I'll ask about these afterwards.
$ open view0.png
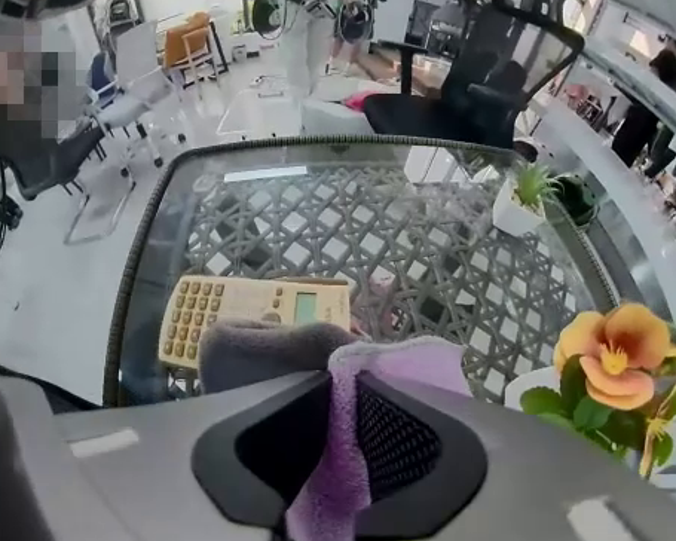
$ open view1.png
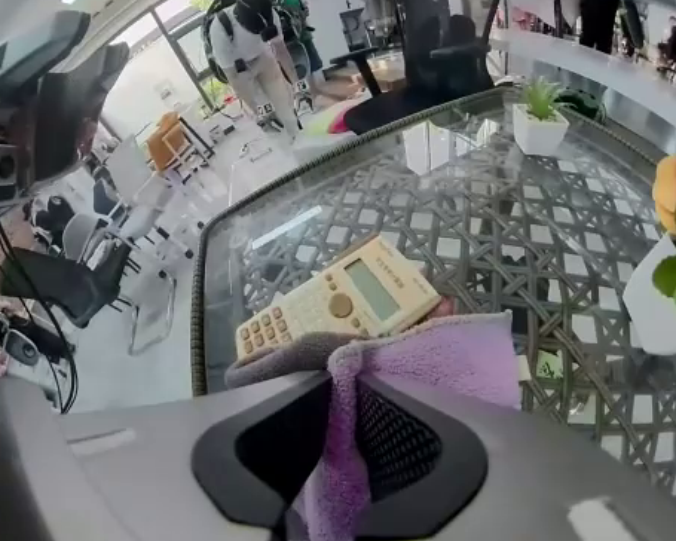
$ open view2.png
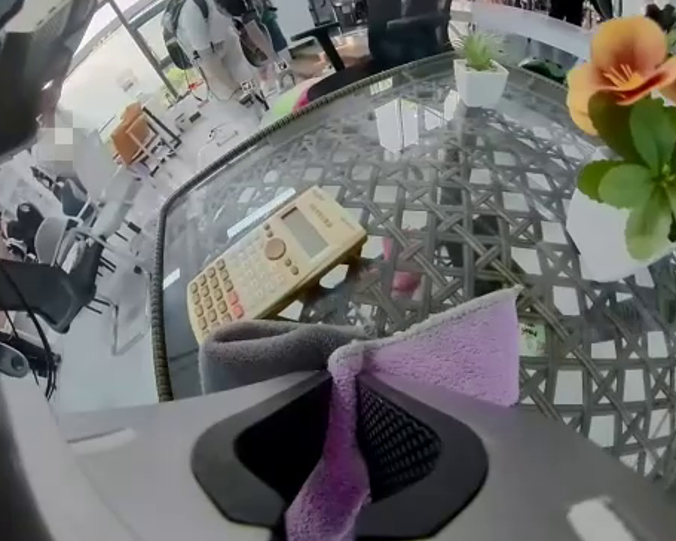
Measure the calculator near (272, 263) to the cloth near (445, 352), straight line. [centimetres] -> 12.6 cm.
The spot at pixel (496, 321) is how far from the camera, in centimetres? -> 10.7 cm.
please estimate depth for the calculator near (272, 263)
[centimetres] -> 16.0 cm.
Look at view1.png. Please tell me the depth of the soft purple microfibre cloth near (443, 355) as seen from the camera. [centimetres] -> 10.9 cm.
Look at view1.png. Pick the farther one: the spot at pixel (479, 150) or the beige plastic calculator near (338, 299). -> The spot at pixel (479, 150).
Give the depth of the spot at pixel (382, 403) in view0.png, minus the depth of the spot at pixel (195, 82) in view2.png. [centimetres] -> -259.1 cm.
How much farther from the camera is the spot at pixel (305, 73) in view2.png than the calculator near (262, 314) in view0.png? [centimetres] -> 195.1 cm.
